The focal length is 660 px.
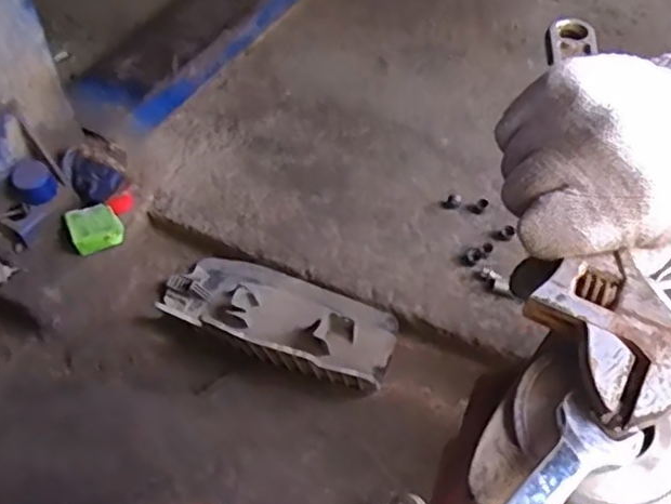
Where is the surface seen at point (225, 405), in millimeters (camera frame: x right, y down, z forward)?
(-179, 249, 1075)

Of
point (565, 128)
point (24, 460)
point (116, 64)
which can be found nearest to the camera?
point (565, 128)

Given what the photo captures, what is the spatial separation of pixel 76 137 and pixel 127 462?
2.220ft

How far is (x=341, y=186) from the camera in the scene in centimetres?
136.0

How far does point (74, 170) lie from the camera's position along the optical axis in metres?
1.251

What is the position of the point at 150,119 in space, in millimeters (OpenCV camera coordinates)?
(-414, -297, 1496)

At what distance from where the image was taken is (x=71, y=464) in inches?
39.74

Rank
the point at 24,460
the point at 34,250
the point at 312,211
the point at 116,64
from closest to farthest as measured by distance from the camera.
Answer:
1. the point at 24,460
2. the point at 34,250
3. the point at 312,211
4. the point at 116,64

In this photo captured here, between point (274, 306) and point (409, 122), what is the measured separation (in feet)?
1.944

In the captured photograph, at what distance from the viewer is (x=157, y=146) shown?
143.8cm

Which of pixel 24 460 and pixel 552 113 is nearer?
pixel 552 113

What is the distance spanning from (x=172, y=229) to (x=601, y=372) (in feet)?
3.736

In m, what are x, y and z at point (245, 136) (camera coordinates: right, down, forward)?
(-0.205, -0.261, 1.512)

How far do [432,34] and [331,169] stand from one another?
58.0cm

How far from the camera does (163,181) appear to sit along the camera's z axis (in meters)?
1.373

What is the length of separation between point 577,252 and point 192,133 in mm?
1313

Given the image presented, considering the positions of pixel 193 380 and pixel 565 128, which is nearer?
pixel 565 128

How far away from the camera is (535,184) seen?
29.1cm

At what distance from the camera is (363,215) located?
4.332 feet

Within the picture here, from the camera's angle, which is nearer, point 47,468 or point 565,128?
point 565,128

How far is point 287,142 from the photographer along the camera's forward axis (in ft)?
4.990

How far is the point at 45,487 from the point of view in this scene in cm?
98.3

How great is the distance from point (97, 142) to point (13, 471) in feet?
2.331
